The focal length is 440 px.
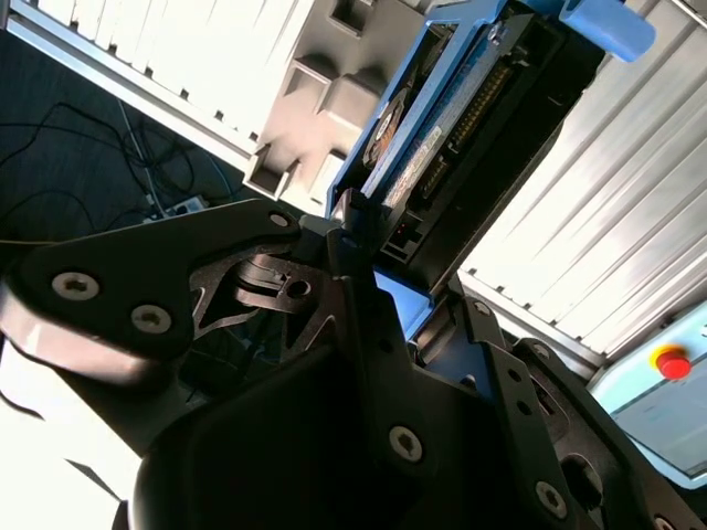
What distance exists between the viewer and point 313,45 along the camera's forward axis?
1.283ft

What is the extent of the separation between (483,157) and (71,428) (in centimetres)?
11.0

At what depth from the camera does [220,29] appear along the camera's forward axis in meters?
0.40

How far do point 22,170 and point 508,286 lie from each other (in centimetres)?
147.3

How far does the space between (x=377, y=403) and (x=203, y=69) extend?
429mm

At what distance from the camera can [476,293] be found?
506 mm

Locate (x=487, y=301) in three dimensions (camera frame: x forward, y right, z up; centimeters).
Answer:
(51.0, 15.9, -4.6)

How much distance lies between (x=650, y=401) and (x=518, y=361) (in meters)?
0.54

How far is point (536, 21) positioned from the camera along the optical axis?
10.6 centimetres

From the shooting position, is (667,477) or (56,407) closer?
(56,407)

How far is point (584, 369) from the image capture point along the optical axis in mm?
538

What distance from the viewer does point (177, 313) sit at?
0.238 ft

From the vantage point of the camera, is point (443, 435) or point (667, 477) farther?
point (667, 477)

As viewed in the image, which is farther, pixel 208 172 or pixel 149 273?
pixel 208 172

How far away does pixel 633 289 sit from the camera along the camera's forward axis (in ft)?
1.57

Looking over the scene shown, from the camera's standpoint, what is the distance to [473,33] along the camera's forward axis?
0.422 ft

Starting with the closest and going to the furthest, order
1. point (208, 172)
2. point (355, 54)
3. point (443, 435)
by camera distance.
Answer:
1. point (443, 435)
2. point (355, 54)
3. point (208, 172)

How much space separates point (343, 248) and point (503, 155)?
51 millimetres

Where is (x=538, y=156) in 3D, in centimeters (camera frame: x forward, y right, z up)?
(12.0, 5.1, 2.9)

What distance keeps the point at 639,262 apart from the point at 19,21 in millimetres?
667

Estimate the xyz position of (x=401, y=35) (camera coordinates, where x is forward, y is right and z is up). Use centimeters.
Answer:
(38.0, 4.4, 19.8)

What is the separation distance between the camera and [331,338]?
92mm

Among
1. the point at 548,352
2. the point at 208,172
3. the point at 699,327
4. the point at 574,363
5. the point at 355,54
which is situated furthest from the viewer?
the point at 208,172
